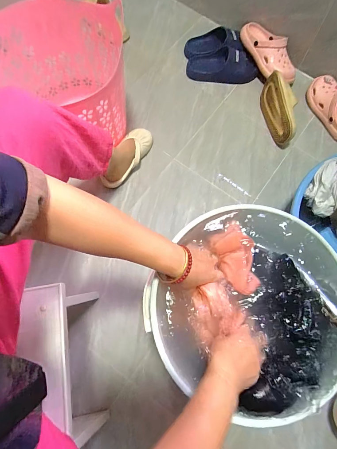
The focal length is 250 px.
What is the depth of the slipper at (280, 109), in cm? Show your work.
Edges: (267, 78), (291, 140)
Actual size across the line of sight ≈ 24.0 cm
Apparent size = sqrt((291 - 267)^2 + (140 - 78)^2) = 66 px
Distance from the camera = focal length * actual size / apparent size = 250 * 24.0 / 66 = 90.9 cm
